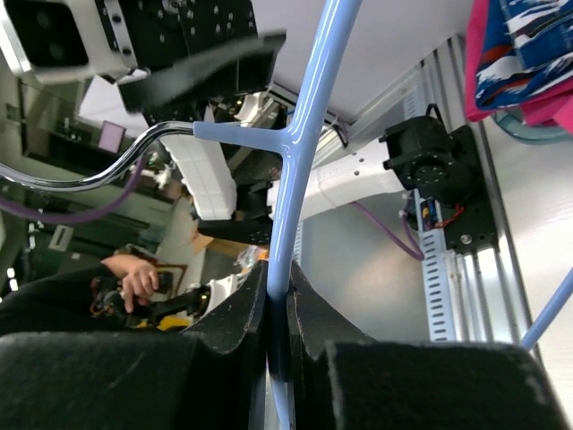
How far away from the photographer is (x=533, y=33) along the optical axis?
1.116ft

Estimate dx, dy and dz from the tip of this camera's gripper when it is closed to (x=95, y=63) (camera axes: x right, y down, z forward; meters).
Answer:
(-0.127, -0.126, 0.088)

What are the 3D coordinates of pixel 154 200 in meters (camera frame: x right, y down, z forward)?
(-1.856, -0.250, 4.922)

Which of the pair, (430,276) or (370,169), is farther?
(430,276)

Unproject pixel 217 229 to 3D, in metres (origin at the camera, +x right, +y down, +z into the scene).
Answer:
(-0.108, 0.018, 0.546)

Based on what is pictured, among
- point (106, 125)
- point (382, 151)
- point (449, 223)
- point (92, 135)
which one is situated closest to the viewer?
point (382, 151)

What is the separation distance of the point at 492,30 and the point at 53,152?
4.845 m

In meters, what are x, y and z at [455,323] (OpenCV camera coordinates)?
(0.224, 0.140, 0.462)

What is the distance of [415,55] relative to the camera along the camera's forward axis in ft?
2.211

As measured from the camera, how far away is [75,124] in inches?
160.04

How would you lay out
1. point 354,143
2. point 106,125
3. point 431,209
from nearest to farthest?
1. point 431,209
2. point 354,143
3. point 106,125

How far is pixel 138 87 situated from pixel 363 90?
61.4 centimetres

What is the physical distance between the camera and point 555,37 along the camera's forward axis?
327mm

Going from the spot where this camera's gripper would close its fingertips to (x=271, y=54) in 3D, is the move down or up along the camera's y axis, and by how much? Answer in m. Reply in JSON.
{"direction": "up", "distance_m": 0.120}

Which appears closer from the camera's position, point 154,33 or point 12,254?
point 154,33

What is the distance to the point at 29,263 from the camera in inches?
171.75

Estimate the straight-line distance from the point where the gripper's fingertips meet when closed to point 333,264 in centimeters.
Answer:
60.2

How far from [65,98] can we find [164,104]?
4599 mm

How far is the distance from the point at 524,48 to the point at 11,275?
17.680 feet

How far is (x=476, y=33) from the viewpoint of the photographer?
44.2 cm

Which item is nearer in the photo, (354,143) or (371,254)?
(371,254)

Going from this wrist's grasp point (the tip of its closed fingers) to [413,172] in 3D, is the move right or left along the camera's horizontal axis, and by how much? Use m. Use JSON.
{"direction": "right", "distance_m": 0.162}

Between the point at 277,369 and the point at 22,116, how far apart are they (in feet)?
16.467

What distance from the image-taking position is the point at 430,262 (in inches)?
20.74

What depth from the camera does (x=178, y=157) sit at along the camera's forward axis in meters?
0.430

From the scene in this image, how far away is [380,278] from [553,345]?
0.900 feet

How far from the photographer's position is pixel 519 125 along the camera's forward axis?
1.249ft
